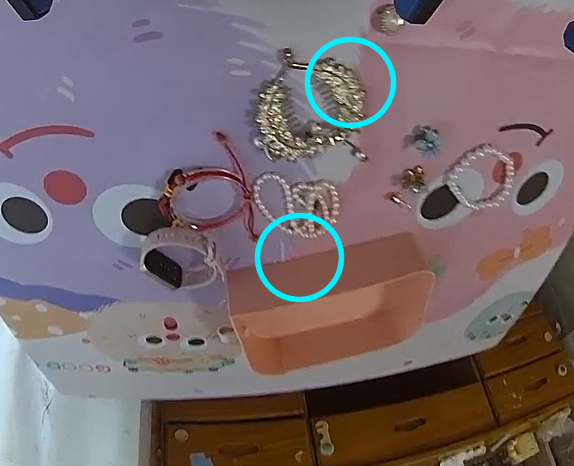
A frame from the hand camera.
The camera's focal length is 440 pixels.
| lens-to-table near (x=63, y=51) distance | 8.7 in |
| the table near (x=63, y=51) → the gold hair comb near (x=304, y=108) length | 6.3 in |
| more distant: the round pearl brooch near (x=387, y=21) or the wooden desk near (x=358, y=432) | the wooden desk |
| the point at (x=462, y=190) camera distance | 14.6 in |
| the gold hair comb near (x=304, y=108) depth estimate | 11.1 in |
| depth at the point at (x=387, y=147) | 12.6 in |
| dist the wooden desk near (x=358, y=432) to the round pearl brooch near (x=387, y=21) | 38.8 in |
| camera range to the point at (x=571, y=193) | 16.5 in |
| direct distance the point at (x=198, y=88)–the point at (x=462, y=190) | 9.7 in |
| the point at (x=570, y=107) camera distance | 13.0 in |
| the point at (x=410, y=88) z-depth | 11.2 in |
